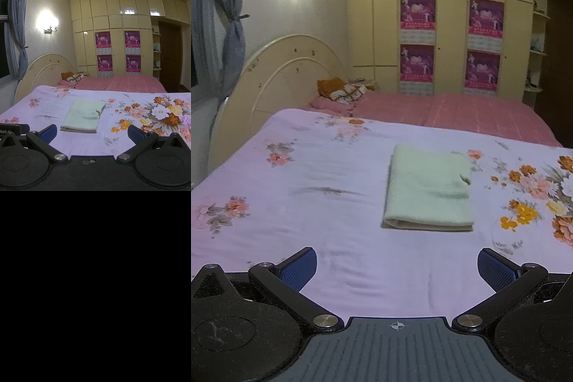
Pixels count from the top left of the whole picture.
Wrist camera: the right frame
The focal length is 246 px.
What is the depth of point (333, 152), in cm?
70.8
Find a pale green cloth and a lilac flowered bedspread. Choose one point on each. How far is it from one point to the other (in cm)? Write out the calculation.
Pale green cloth: pixel (429, 191), depth ≈ 57.3 cm
Lilac flowered bedspread: pixel (299, 200), depth ≈ 55.2 cm
Gap across the image ≈ 31.0 cm
Depth gap = 57.3 − 55.2 = 2.1 cm
Distance = √(gap across the image² + depth gap²) = √(31.0² + 2.1²) = 31.1 cm
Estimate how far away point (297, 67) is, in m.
1.54
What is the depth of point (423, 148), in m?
0.75
